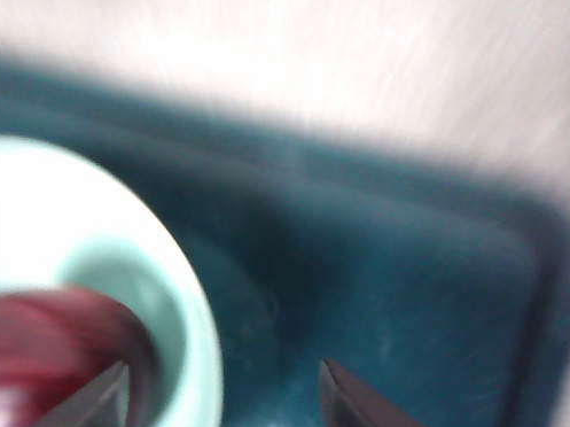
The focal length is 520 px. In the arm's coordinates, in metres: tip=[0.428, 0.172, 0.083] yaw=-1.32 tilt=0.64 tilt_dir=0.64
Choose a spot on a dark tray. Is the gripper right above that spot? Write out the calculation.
Dark tray: pixel (430, 279)
Going straight down, the gripper lands at: (265, 375)
Error right in the image ≈ 0.055 m
Error up in the image ≈ 0.031 m
Image right, in the arm's axes = (cos(yaw), sin(yaw)) = (cos(-1.32), sin(-1.32)) = (0.248, -0.969)
Image up, in the arm's axes = (-sin(yaw), cos(yaw)) = (0.969, 0.248)
Move = error right × image right + error up × image up = 0.055 × (0.248, -0.969) + 0.031 × (0.969, 0.248) = (0.044, -0.046) m
Target = tip + move = (0.428, 0.172) + (0.044, -0.046) = (0.472, 0.126) m
Length of the move = √(0.044² + (-0.046)²) = 0.064 m
Lined up (within 0.02 m)? 0.064 ≥ 0.02, so no
